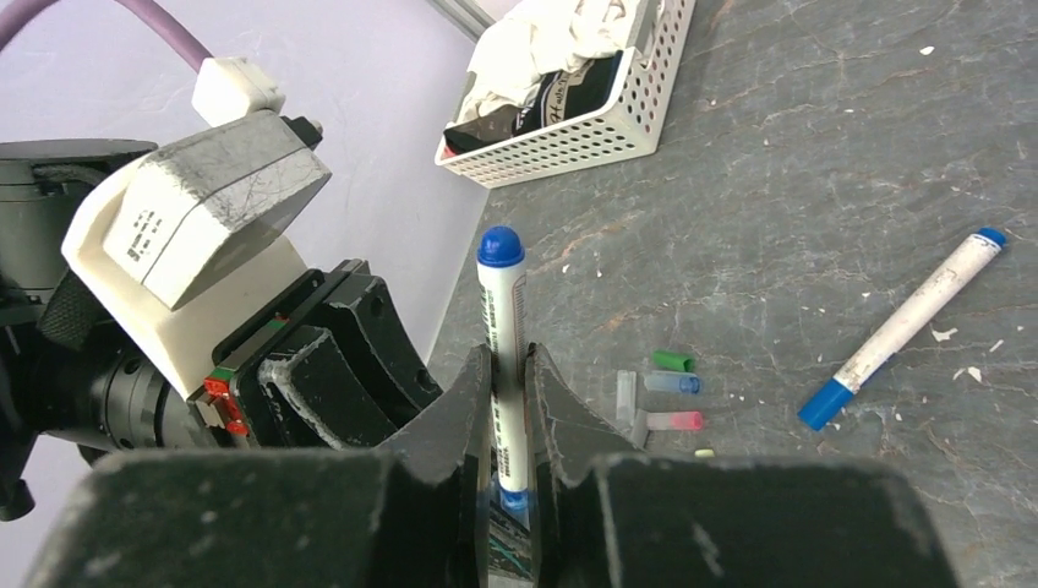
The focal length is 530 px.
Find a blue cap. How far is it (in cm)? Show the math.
Position in the image: (502, 251)
Endpoints: (479, 247), (523, 247)
Size in pixels = 523 - 479 = 44 px
True size ≈ 1.1 cm
Depth = focal length × true size / size in pixels = 530 × 1.1 / 44 = 13.2 cm
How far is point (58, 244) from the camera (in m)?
0.168
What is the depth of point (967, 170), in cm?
31.2
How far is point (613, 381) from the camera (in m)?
0.443
